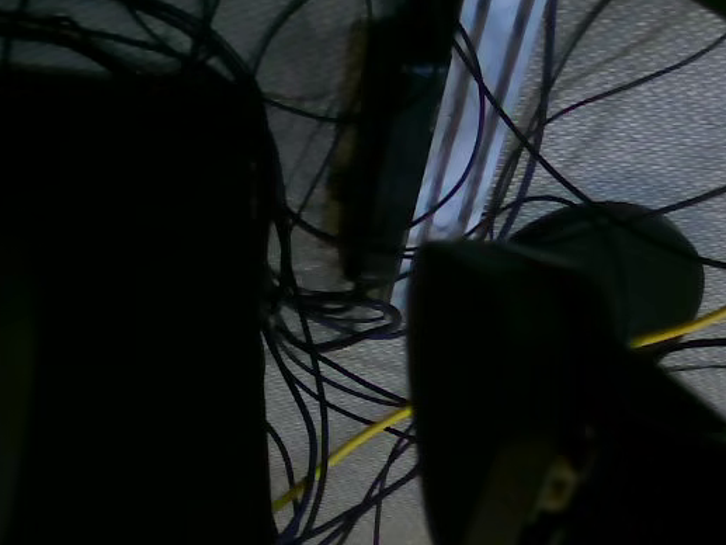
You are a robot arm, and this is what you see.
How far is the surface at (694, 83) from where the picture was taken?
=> 75.8 cm
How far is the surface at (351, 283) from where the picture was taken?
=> 76.6 cm
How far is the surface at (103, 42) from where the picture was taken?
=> 65.2 cm
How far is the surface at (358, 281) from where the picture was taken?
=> 76.5 cm
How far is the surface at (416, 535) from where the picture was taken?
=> 98.6 cm
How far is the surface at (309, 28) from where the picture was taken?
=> 67.0 cm
